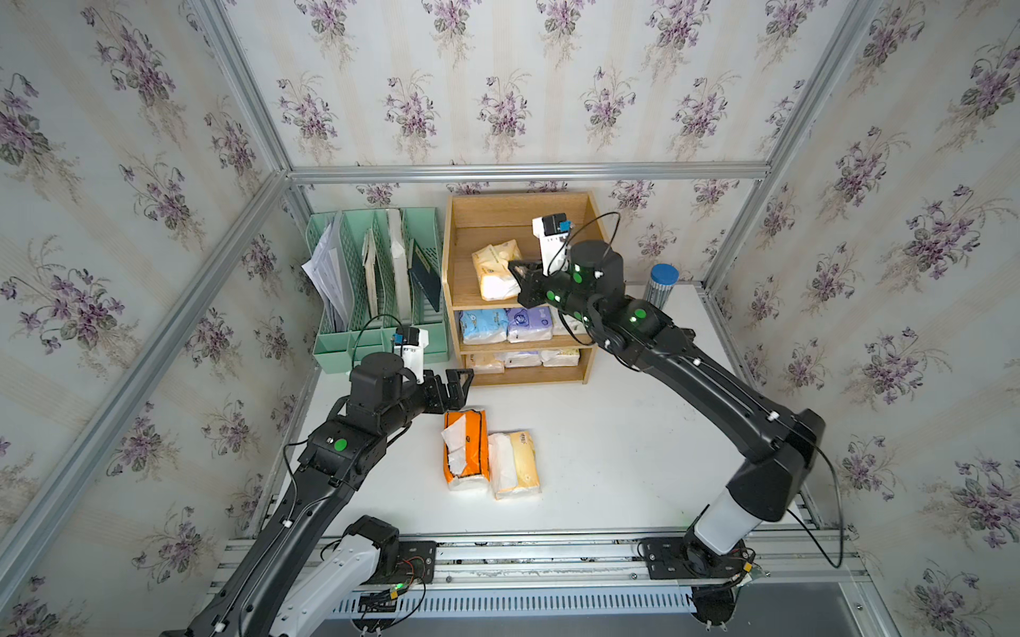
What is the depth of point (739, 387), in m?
0.46
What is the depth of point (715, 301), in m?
1.26
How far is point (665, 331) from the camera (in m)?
0.51
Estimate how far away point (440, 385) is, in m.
0.62
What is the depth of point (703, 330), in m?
1.12
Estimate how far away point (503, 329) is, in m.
0.85
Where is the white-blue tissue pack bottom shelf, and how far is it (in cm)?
(524, 358), 97.9 cm
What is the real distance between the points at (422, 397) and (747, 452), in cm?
46.4
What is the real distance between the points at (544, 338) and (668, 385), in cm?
38.2
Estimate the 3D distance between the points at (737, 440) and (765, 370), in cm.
70.1
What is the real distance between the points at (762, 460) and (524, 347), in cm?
50.9
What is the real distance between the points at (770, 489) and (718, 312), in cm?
90.0
